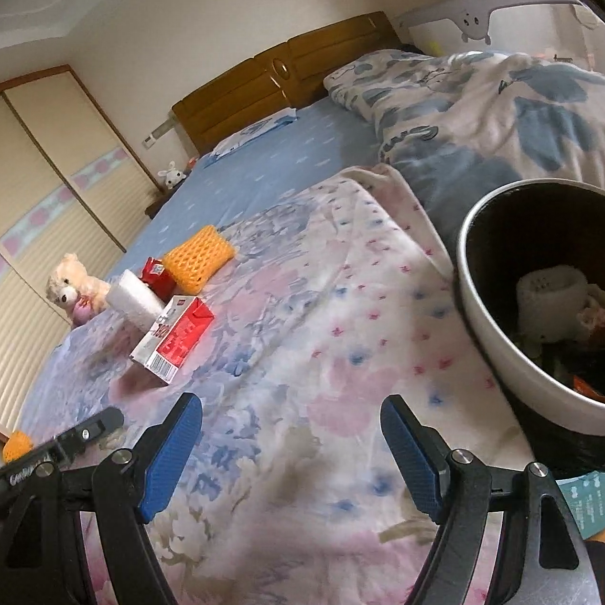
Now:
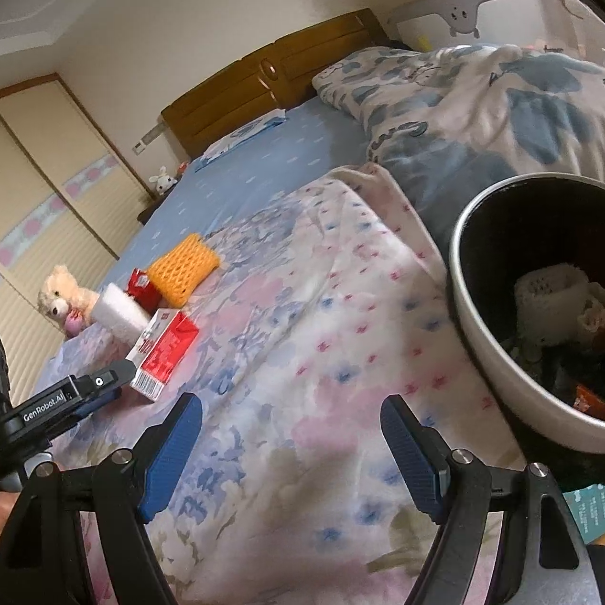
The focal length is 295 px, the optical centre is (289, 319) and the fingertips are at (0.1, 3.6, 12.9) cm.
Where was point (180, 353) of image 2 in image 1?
[195, 338]
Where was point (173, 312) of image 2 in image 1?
[189, 299]
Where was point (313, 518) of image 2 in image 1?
[327, 491]
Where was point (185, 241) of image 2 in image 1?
[201, 231]
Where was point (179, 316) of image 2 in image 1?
[196, 302]
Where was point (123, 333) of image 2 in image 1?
[137, 319]
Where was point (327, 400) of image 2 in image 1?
[340, 381]
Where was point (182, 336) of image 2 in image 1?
[197, 321]
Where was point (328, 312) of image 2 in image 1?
[342, 300]
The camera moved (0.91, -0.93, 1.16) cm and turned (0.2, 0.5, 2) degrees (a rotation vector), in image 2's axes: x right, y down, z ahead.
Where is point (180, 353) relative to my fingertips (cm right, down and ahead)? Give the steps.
Match in image 1: (195, 338)
Lens distortion: too large to triangulate
Depth ≈ 25.9 cm
Right of the camera ≈ -10.1 cm
Down from the camera ≈ 3.2 cm
Offset = (right, down, depth) - fingertips = (-10.1, 3.2, 25.9) - (0.1, 3.6, 12.9) = (-10.2, -0.4, 13.0) cm
Between the fingers? no
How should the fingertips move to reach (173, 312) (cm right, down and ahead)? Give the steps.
Match in image 1: (189, 299)
Lens distortion: too large to triangulate
Depth ≈ 26.1 cm
Right of the camera ≈ -10.8 cm
Down from the camera ≈ -0.6 cm
Offset = (right, down, depth) - fingertips = (-10.8, -0.6, 26.1) - (0.1, 3.6, 12.9) = (-10.9, -4.2, 13.2) cm
Between the fingers? no
